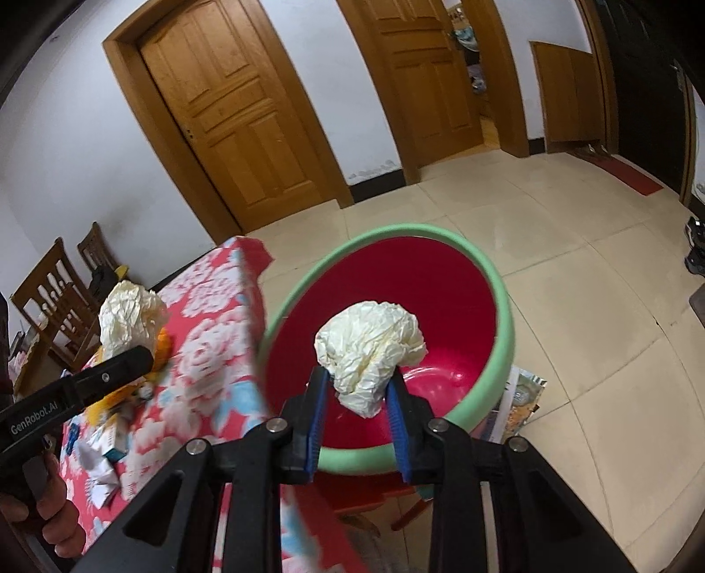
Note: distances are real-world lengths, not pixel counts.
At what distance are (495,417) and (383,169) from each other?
1530 millimetres

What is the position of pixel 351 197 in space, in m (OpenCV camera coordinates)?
(-0.008, -0.681, 1.593)

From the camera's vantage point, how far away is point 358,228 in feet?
4.62

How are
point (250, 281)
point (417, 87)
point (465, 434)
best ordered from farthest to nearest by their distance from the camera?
point (417, 87)
point (250, 281)
point (465, 434)

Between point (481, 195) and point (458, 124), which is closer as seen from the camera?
point (481, 195)

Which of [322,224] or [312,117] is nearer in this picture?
[312,117]

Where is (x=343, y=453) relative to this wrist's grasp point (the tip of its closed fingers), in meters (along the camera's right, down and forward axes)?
(-0.007, 0.055, 0.022)

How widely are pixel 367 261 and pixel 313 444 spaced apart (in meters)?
0.26

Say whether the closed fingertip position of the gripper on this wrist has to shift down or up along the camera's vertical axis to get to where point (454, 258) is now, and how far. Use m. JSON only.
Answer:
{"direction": "up", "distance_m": 0.083}

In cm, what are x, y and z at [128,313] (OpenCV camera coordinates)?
(-14.6, 0.5, 13.1)

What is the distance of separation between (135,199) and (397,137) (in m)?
1.79

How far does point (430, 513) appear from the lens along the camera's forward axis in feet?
1.53

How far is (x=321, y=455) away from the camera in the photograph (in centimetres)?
15.4

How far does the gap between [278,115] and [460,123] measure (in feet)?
4.36

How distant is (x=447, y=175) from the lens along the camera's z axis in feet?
4.95

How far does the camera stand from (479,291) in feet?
0.77

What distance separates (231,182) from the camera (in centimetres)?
165.0

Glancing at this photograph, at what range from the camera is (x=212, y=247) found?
171.3cm

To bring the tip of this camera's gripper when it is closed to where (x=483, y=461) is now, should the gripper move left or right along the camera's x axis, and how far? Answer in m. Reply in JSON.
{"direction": "right", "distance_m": 0.038}

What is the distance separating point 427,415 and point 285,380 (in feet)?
0.74

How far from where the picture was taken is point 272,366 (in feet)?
0.88

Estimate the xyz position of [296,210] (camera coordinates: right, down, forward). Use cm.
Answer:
(-41.2, -69.4, 185.2)

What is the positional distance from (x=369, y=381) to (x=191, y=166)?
197.3 centimetres

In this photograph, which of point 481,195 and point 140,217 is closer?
point 481,195

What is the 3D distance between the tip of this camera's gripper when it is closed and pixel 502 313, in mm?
118

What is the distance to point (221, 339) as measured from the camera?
0.24 meters

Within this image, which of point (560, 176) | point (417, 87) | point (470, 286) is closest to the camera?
point (470, 286)
